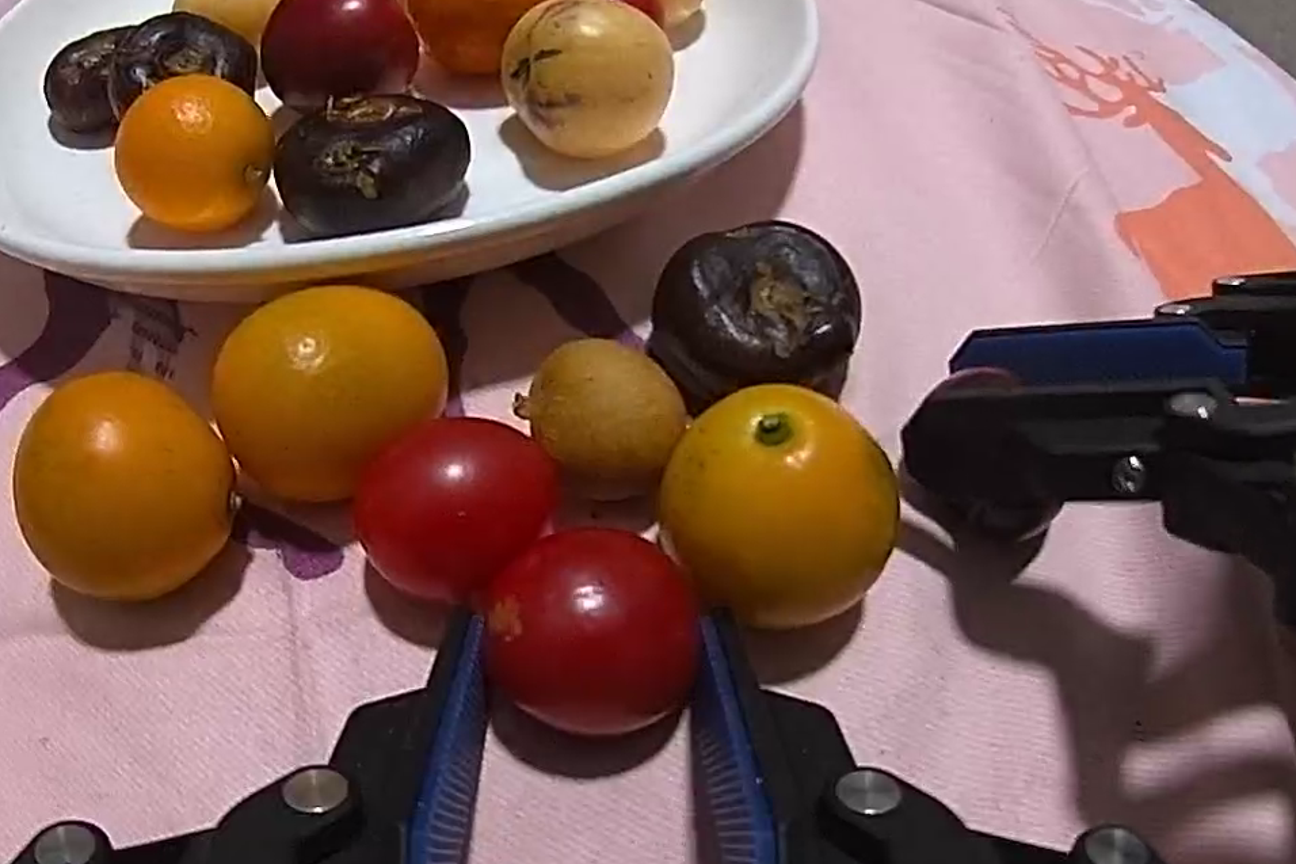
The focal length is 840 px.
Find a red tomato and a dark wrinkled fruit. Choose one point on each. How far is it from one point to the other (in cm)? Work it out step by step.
Red tomato: pixel (594, 651), depth ≈ 10.5 cm
Dark wrinkled fruit: pixel (757, 315), depth ≈ 15.0 cm
Gap across the image ≈ 5.8 cm
Depth gap = 15.0 - 10.5 = 4.5 cm
Straight-line distance = sqrt(gap across the image^2 + depth gap^2) = sqrt(5.8^2 + 4.5^2) = 7.3 cm
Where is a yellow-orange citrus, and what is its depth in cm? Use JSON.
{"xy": [777, 505], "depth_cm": 11.1}
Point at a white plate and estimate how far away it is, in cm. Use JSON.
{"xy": [11, 156], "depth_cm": 17.9}
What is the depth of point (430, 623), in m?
0.131
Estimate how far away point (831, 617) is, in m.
0.120
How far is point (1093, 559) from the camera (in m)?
0.137
